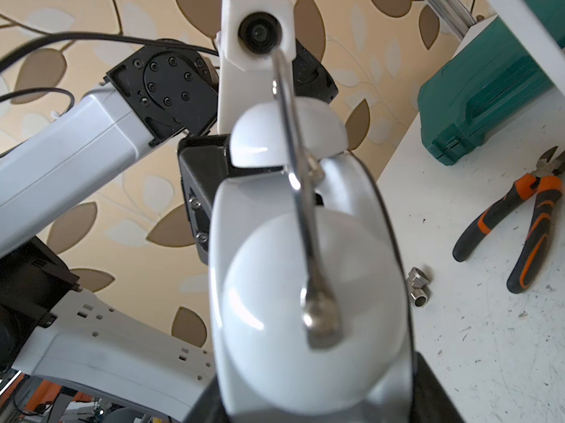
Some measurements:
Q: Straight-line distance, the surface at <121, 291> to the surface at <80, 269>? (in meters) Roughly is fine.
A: 0.08 m.
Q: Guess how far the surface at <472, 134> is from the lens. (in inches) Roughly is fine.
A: 16 in.
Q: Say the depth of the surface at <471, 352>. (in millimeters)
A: 285 mm.
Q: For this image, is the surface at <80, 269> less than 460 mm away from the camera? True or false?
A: False.
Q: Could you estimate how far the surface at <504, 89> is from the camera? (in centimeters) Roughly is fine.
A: 38 cm.
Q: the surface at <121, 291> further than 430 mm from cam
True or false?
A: True.
